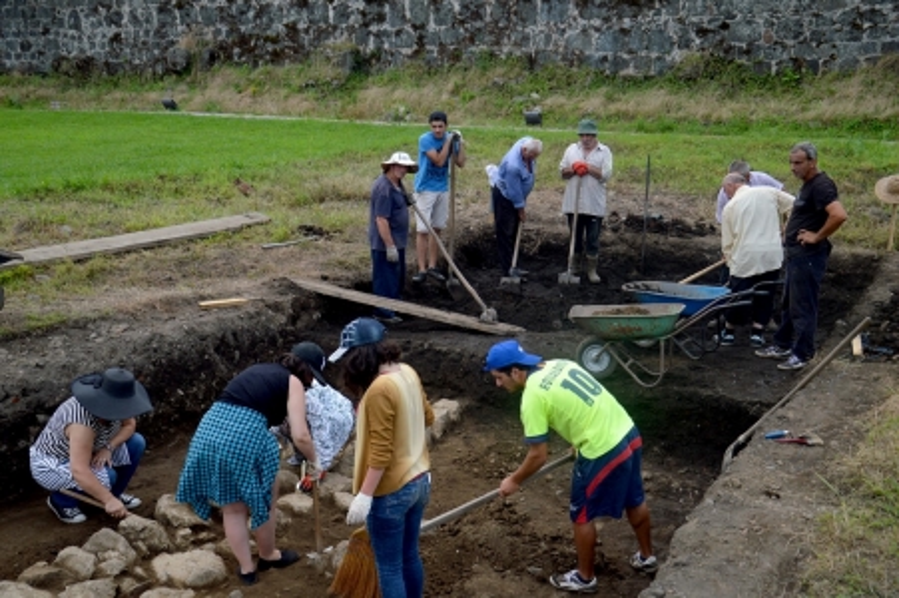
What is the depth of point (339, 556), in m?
5.977
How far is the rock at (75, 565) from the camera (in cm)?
591.4
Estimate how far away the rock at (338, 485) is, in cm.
719.5
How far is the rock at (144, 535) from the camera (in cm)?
632.8
